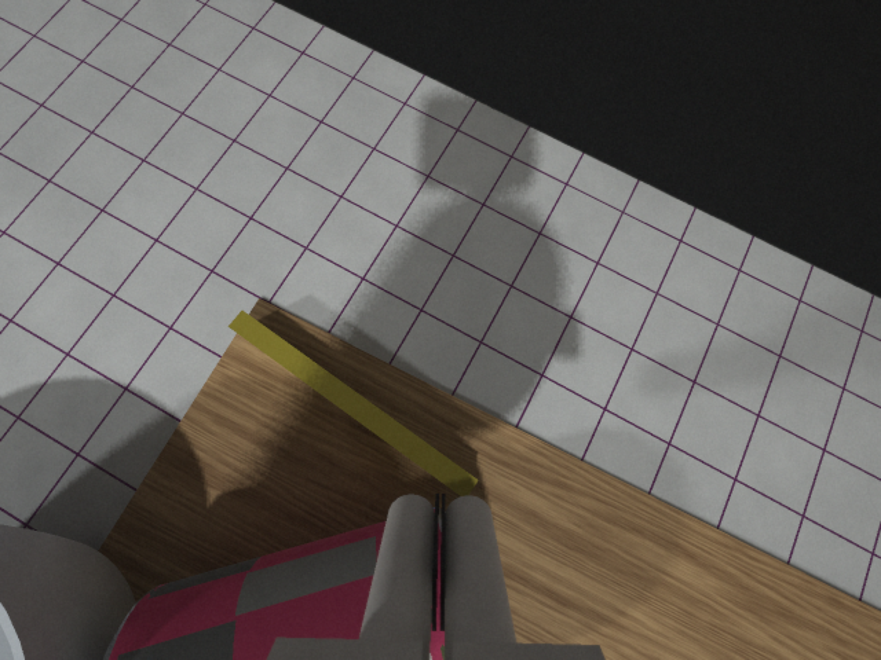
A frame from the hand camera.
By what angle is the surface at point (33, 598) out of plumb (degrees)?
Approx. 7°.
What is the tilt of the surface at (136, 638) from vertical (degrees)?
Approx. 42°.
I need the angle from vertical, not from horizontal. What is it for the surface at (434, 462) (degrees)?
Approx. 90°.
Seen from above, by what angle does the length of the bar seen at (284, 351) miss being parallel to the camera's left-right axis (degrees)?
Approx. 35°.
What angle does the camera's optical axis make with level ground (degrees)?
Approx. 76°.
